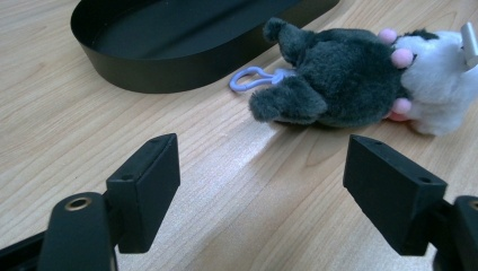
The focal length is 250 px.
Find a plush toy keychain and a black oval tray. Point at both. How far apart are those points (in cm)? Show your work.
Plush toy keychain: at (362, 73), depth ≈ 13.0 cm
Black oval tray: at (164, 46), depth ≈ 21.4 cm
Gap across the image ≈ 13.9 cm
Depth gap = 21.4 - 13.0 = 8.4 cm
Distance = √(gap across the image² + depth gap²) = √(13.9² + 8.4²) = 16.2 cm
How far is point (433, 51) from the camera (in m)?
0.127
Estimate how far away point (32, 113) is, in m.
0.176
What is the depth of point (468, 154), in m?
0.149
